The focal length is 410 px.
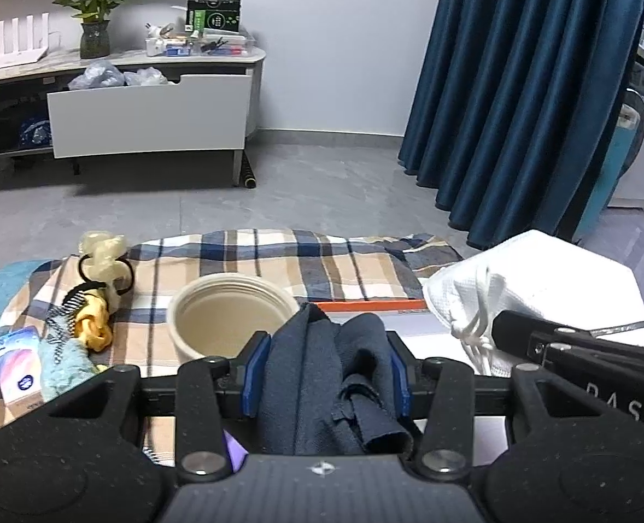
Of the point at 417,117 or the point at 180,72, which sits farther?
the point at 417,117

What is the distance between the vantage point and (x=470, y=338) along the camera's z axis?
0.182 metres

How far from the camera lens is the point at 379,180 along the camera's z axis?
1.583 metres

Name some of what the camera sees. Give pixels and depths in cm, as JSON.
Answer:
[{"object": "cream cup", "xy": [232, 318], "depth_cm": 29.4}, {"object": "bunched navy cloth", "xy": [327, 389], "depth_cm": 11.2}]

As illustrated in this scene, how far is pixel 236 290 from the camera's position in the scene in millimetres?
290

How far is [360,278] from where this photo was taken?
462 millimetres

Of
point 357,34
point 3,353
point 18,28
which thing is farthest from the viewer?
point 357,34

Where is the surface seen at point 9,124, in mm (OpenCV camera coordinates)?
(-1049, -447, 1008)

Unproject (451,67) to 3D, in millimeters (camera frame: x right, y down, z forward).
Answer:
(469, -697, 1303)

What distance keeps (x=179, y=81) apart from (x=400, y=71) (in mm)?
972

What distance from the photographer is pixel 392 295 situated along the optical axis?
1.468 ft

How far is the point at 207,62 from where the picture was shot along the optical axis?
1.050 metres

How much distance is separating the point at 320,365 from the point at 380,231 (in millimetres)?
1195

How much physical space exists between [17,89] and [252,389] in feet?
4.561

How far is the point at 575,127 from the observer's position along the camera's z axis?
0.839m

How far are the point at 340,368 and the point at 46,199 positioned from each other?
1.404 meters

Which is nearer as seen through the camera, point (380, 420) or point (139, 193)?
point (380, 420)

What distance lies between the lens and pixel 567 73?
2.709 ft
